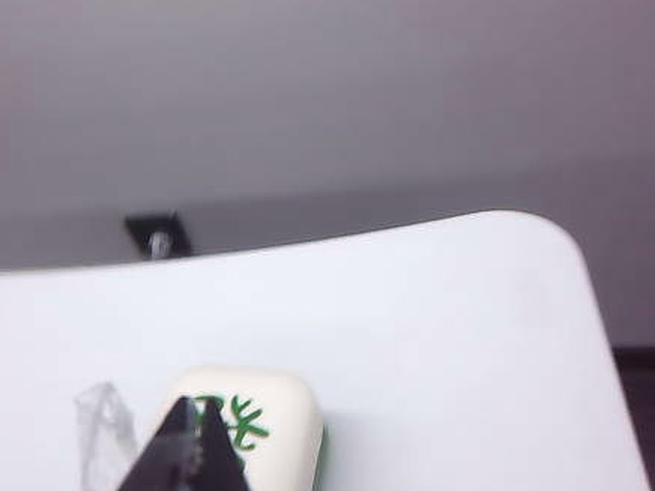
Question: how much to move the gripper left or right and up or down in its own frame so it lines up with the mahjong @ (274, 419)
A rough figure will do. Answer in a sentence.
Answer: The alignment correction needed for the mahjong @ (274, 419) in the gripper's own frame is 1 inch to the right and 8 inches down.

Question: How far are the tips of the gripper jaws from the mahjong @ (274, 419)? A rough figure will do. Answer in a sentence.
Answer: The distance separating the mahjong @ (274, 419) from the fingertips is 10 inches.

